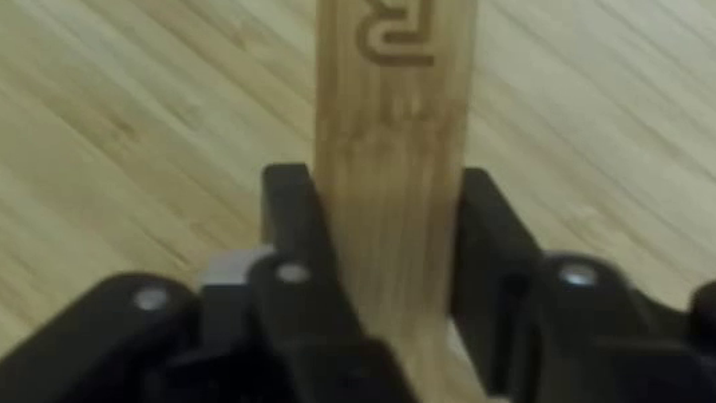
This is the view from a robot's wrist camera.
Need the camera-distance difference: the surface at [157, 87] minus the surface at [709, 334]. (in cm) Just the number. 8.5
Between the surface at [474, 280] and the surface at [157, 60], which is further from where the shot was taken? surface at [157, 60]
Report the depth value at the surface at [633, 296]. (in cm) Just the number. 13.1
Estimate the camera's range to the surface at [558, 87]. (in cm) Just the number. 21.8
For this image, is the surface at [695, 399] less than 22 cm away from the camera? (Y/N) Y
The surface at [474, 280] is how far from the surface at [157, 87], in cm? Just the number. 9.1
